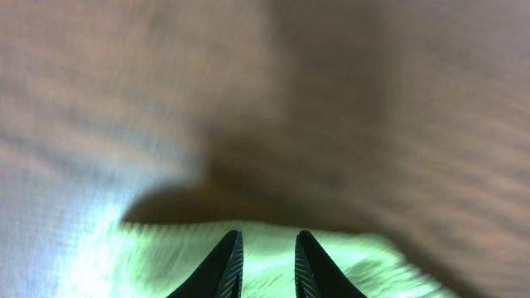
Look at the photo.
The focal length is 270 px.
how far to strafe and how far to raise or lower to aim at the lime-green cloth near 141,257 Aiming the tool tip at the lime-green cloth near 141,257 without moving forward requires 2.1 inches to the left and 0.7 inches down.
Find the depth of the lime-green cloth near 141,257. In camera coordinates, the lime-green cloth near 141,257 has a depth of 4.5 inches.
